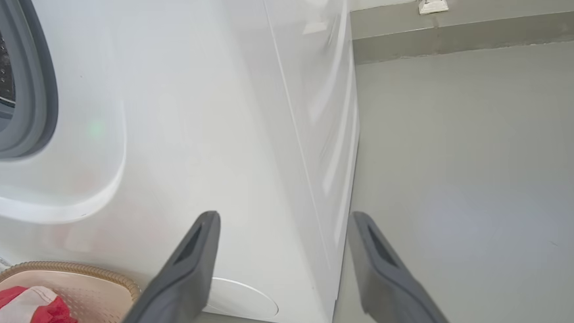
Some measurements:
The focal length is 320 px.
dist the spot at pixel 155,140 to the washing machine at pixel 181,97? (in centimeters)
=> 4 cm
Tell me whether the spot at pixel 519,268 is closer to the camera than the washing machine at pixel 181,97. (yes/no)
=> no
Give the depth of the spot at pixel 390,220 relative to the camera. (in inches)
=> 19 in
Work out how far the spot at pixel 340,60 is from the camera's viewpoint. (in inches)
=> 16 in
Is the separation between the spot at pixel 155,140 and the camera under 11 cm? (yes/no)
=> no
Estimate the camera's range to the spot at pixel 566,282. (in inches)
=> 14 in
